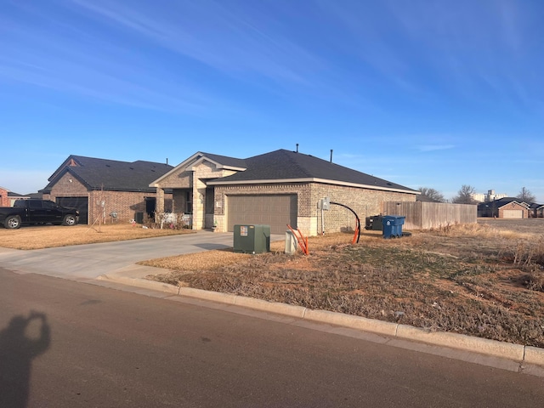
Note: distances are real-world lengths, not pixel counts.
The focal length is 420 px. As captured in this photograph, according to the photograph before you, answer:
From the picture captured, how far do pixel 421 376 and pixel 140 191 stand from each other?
105 ft

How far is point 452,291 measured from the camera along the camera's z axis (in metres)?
8.23

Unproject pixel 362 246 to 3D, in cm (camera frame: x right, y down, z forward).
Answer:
(347, 161, 1619)

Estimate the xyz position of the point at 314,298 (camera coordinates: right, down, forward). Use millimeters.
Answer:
(778, 1719, 7652)

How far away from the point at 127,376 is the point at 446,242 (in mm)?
16293

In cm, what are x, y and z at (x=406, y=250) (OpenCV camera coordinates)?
(472, 162, 1480)

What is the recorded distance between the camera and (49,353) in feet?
16.9

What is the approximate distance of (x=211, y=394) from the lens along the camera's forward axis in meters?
4.09

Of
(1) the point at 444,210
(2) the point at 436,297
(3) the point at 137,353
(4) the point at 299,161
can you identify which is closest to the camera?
(3) the point at 137,353

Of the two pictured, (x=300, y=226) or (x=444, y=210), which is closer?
(x=300, y=226)

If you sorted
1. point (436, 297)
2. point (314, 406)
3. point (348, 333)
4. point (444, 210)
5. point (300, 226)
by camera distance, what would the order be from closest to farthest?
1. point (314, 406)
2. point (348, 333)
3. point (436, 297)
4. point (300, 226)
5. point (444, 210)

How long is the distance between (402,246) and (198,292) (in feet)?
32.5

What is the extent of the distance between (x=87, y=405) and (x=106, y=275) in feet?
23.7

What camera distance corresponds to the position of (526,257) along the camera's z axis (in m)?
11.5

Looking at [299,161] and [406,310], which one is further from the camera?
[299,161]

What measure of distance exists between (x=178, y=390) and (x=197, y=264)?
25.0 ft

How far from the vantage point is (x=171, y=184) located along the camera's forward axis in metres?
28.1

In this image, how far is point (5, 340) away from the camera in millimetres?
5609

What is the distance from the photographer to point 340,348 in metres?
5.52

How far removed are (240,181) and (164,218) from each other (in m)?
6.52

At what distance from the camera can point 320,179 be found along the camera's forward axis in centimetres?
2073

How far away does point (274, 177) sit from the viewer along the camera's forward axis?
22062 millimetres

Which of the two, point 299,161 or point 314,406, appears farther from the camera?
point 299,161
